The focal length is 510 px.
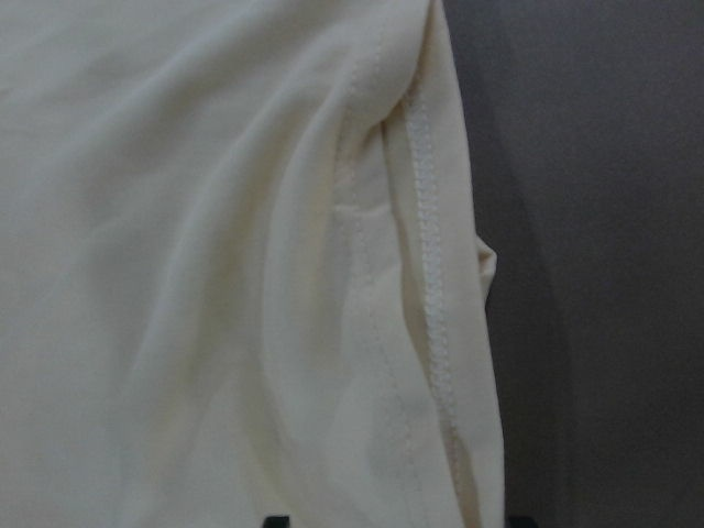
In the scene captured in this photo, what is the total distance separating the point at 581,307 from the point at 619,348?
0.016 metres

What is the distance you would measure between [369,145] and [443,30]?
0.043 metres

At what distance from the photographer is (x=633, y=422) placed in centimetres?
15.3

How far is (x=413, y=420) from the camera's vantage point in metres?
0.156

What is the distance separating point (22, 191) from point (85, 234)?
3.3cm

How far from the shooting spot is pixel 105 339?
0.184 meters

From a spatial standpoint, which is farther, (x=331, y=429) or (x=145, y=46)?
(x=145, y=46)

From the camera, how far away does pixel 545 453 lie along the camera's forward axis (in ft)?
0.519

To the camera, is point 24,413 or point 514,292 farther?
point 24,413

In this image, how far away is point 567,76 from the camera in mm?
160

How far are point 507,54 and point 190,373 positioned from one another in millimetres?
150

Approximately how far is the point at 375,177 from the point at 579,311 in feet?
0.252

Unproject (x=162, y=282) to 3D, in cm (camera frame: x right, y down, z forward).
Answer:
(-6.8, 0.7, 18.2)

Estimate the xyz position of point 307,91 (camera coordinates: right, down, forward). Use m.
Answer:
(-0.016, -0.059, 0.175)

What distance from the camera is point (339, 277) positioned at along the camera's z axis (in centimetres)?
16.9

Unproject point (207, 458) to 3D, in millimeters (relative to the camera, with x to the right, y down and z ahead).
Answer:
(-50, 66, 172)

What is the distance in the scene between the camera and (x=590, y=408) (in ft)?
0.511

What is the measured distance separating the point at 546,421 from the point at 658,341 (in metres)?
0.041

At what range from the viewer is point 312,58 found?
17.5 centimetres

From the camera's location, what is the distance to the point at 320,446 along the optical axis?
162mm
